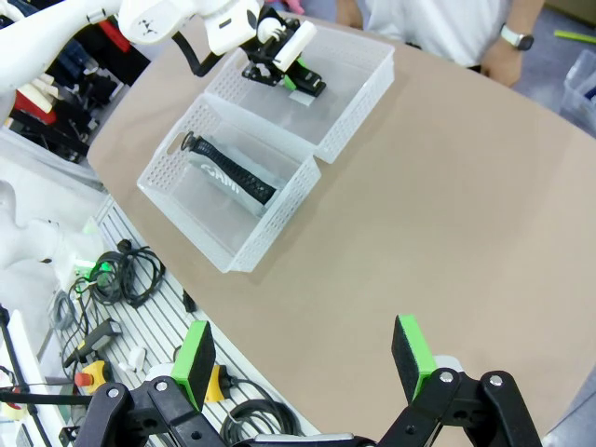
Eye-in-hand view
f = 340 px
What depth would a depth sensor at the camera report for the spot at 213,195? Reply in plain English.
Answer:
It's about 23.8 in away.
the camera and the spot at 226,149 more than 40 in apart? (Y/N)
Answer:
N.
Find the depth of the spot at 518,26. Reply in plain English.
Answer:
Its depth is about 17.3 in.
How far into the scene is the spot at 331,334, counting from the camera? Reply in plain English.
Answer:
It's about 17.8 in away.
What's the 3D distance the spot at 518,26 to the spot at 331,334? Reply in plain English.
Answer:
Straight line: 24.6 in.
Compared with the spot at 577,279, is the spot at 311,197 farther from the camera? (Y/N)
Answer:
Y.
